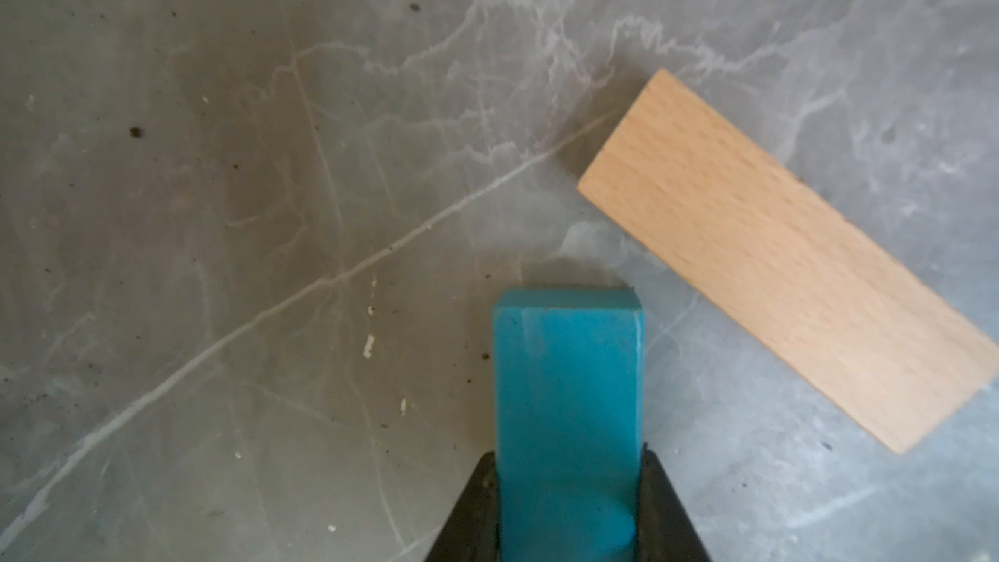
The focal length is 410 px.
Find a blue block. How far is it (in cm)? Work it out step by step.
Position in the image: (566, 352)
Endpoints: (497, 445), (641, 445)
Size in pixels = 641 - 497 = 144 px
True size ≈ 2.9 cm
Distance from the camera = focal length · true size / size in pixels = 410 · 2.9 / 144 = 8.3 cm
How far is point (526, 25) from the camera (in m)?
0.087
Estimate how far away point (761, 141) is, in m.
0.084
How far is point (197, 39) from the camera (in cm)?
10.2
